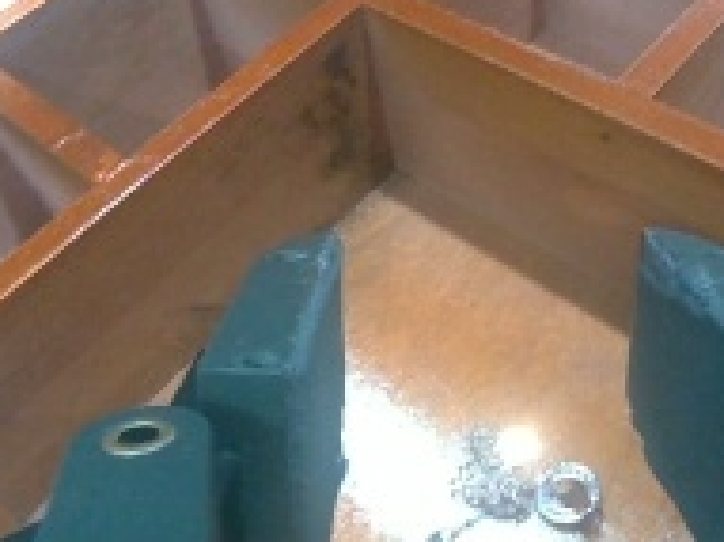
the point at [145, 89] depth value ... 21.8 centimetres
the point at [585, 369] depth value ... 16.9 centimetres
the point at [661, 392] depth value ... 9.6 centimetres
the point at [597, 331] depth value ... 17.3 centimetres
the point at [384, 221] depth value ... 20.0 centimetres
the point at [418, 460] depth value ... 16.3 centimetres
